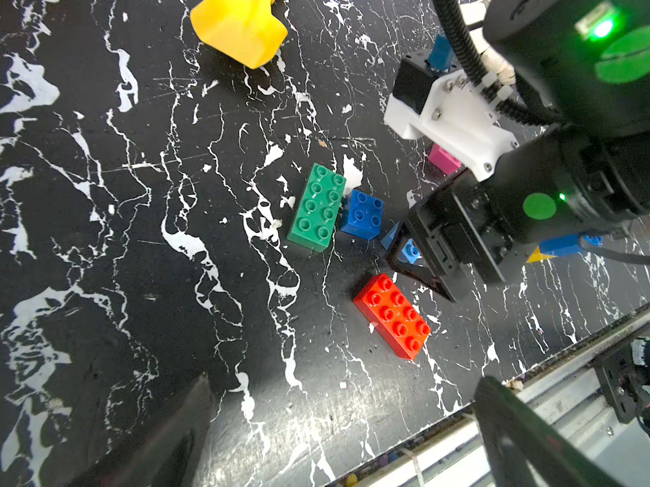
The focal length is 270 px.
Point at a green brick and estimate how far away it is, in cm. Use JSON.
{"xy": [311, 229], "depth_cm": 21.4}
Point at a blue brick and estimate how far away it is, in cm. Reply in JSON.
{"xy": [363, 210], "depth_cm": 23.7}
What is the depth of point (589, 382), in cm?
32.7
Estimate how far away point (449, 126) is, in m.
0.169
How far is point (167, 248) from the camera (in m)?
0.188
